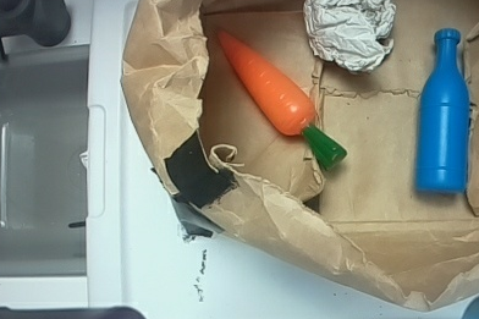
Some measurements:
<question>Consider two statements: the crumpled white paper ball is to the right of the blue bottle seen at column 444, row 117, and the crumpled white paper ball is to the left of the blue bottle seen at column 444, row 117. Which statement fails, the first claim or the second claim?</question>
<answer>the first claim</answer>
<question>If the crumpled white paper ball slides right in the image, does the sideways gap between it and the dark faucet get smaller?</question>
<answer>no</answer>
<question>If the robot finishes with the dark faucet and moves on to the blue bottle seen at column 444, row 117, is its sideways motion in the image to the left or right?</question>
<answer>right</answer>
